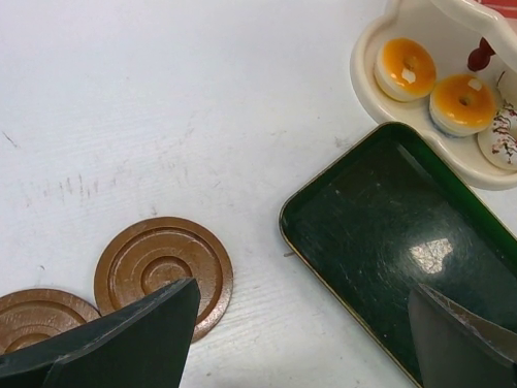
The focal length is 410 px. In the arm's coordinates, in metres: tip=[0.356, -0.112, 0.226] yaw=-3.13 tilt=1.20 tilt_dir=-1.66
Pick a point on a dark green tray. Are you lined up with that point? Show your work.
Dark green tray: pixel (387, 221)
Where the gripper would land if lowered straight down: (253, 335)
Gap right in the image ≈ 0.124 m
Gap up in the image ≈ 0.113 m
Image right, in the arm's axes = (cos(yaw), sin(yaw)) = (cos(-3.13), sin(-3.13)) = (-1.000, -0.012)
Image up, in the arm's axes = (-sin(yaw), cos(yaw)) = (0.012, -1.000)
Move = gap right × image right + gap up × image up = 0.124 × (-1.000, -0.012) + 0.113 × (0.012, -1.000) = (-0.123, -0.114) m
Goal = tip + move = (0.356, -0.112) + (-0.123, -0.114) = (0.233, -0.226) m
Distance to move = √((-0.123)² + (-0.114)²) = 0.168 m
Lined up (within 0.02 m)? 0.168 ≥ 0.02, so no
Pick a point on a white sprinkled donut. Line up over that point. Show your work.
White sprinkled donut: pixel (511, 143)
Where the gripper would land if lowered straight down: (253, 335)
Gap right in the image ≈ 0.252 m
Gap up in the image ≈ 0.198 m
Image right, in the arm's axes = (cos(yaw), sin(yaw)) = (cos(-3.13), sin(-3.13)) = (-1.000, -0.012)
Image up, in the arm's axes = (-sin(yaw), cos(yaw)) = (0.012, -1.000)
Move = gap right × image right + gap up × image up = 0.252 × (-1.000, -0.012) + 0.198 × (0.012, -1.000) = (-0.250, -0.201) m
Goal = tip + move = (0.356, -0.112) + (-0.250, -0.201) = (0.106, -0.313) m
Distance to move = √((-0.250)² + (-0.201)²) = 0.321 m
Lined up already (within 0.02 m)? 0.321 ≥ 0.02, so no
